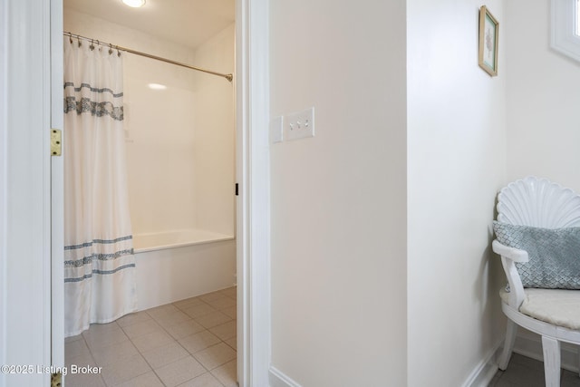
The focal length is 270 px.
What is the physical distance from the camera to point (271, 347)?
1.34 metres

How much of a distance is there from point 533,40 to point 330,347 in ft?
6.87

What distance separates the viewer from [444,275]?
109 centimetres

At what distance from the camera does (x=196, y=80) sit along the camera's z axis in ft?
11.1

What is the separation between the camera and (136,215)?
9.80ft

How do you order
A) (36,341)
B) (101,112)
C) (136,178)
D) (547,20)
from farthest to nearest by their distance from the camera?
1. (136,178)
2. (101,112)
3. (547,20)
4. (36,341)

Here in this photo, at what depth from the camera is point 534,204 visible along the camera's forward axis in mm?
1560

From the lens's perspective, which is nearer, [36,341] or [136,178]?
[36,341]

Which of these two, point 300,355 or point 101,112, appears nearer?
point 300,355

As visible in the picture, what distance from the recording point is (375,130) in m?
0.92

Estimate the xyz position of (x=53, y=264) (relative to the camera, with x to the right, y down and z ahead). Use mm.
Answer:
(-892, 266, 1009)

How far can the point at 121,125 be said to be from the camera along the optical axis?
219cm

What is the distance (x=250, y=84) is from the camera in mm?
1286

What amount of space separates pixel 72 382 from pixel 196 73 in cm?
318

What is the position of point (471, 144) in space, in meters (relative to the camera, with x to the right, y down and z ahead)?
(0.90, -0.24, 1.33)

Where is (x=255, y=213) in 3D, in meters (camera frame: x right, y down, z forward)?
(-0.17, 0.10, 1.28)

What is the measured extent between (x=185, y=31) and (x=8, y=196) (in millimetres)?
2708

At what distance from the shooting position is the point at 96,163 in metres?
2.06

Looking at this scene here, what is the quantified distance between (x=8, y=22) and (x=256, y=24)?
0.92 m

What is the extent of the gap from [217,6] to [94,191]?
1970mm

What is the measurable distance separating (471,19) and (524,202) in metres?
1.06

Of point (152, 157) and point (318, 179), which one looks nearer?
point (318, 179)

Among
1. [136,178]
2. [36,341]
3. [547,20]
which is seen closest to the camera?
[36,341]
